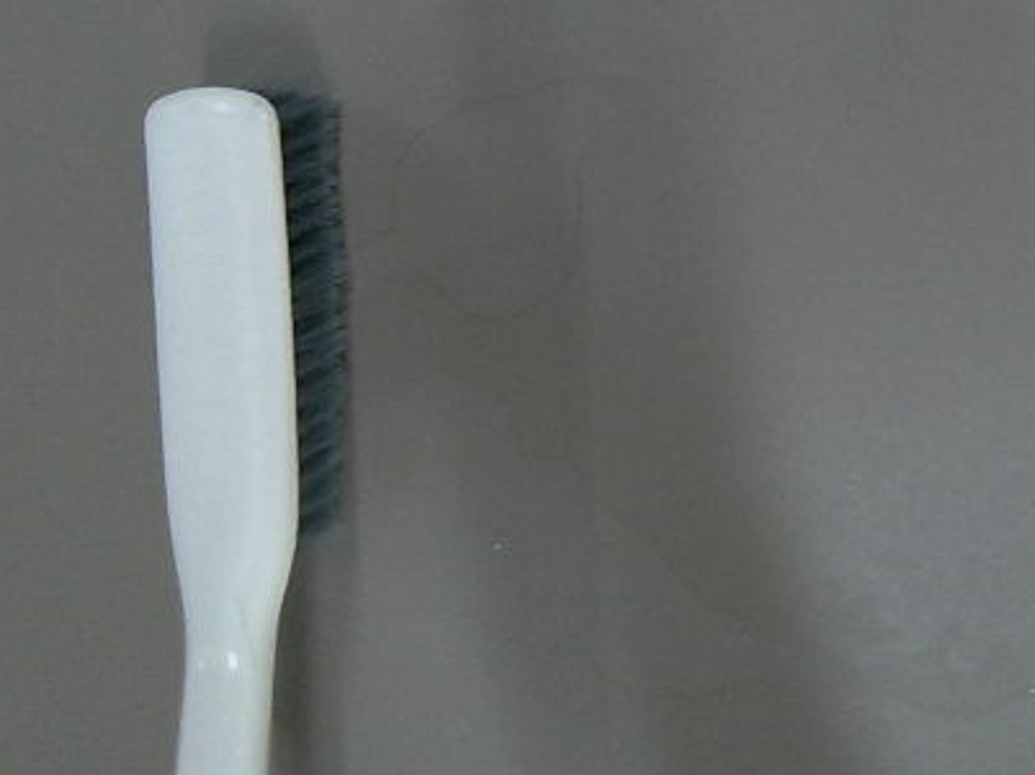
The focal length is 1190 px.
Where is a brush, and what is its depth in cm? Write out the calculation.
Pixel: (240, 163)
Opposite edges: (166, 478), (339, 472)
Size in pixels = √((339 − 166)² + (478 − 472)²) = 173 px
Real size ≈ 4.7 cm
Distance = focal length × real size / size in pixels = 1190 × 4.7 / 173 = 32.3 cm
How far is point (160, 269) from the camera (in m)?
0.333
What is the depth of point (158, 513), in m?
0.363
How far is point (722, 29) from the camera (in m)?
0.328
